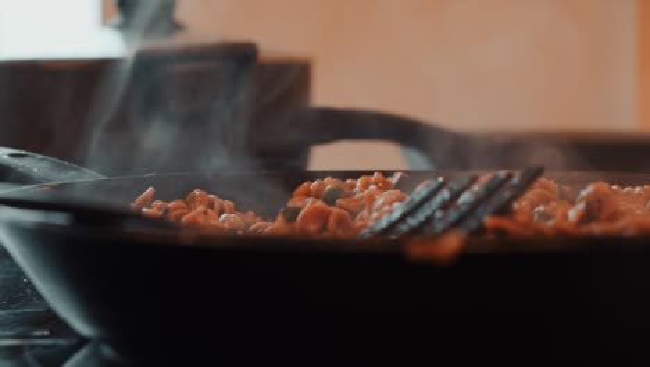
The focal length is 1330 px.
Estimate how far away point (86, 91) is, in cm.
89.2
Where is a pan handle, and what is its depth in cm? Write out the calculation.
Pixel: (364, 129)
Opposite edges: (261, 127), (467, 143)
Apparent span = sqrt((467 - 261)**2 + (143 - 127)**2) = 207 px
True span ~ 11.5 cm
Depth = focal length * true span / apparent span = 1330 * 11.5 / 207 = 73.9 cm
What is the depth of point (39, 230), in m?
0.40
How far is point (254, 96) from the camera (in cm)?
92.5
